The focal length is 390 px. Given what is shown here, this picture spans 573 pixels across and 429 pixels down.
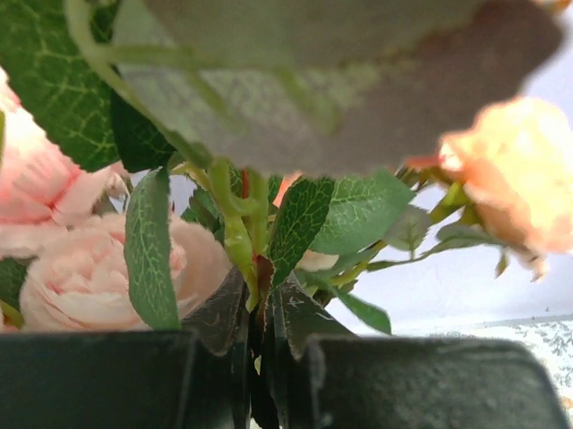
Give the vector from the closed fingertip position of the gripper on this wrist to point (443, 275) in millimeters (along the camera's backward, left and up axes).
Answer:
(-456, -252, -75)

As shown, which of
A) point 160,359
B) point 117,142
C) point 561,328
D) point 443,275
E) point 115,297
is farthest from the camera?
point 561,328

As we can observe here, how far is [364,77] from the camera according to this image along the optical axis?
5.0 cm

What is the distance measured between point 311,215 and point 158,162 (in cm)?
5.0

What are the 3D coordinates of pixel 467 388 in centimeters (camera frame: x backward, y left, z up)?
(-3.1, -1.4, -1.4)

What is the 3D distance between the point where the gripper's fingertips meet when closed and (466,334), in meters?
0.595

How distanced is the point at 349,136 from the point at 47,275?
116 mm

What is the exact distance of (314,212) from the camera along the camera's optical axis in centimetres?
11.6

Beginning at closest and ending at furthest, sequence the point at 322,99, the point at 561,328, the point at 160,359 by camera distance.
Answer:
the point at 160,359
the point at 322,99
the point at 561,328

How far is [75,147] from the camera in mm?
74

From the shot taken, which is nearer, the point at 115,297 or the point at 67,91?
the point at 67,91

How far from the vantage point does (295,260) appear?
0.375ft

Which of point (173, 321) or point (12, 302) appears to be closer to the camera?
point (173, 321)

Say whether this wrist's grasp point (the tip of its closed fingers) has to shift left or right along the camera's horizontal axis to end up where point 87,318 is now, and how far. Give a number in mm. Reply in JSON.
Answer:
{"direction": "left", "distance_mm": 56}

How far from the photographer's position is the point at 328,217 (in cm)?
12.2

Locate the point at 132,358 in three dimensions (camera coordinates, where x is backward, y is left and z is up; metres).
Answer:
(-0.031, 0.013, -0.012)

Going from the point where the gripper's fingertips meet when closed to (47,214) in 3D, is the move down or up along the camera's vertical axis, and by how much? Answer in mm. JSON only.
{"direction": "up", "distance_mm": 21}

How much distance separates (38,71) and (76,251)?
8.0 centimetres

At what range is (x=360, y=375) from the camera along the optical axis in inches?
1.23

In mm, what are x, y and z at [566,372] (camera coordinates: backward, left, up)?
(-575, -411, -232)

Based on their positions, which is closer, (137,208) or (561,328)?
(137,208)

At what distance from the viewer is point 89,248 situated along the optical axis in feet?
0.427

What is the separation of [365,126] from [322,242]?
0.239ft

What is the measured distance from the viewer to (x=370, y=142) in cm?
5.4

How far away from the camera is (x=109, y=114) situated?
7.2 centimetres

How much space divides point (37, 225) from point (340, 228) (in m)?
0.106
